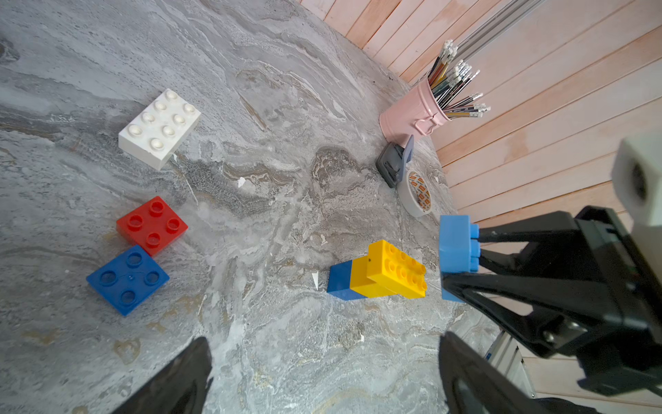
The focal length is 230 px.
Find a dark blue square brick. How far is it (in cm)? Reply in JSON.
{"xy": [128, 279], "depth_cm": 15.1}
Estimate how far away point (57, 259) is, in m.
0.15
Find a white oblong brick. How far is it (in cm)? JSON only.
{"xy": [159, 128], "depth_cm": 19.3}
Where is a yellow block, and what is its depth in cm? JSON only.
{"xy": [379, 274], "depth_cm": 20.3}
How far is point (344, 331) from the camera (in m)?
0.27
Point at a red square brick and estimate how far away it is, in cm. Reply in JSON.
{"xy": [152, 226], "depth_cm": 17.1}
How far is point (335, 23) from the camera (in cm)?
49.6
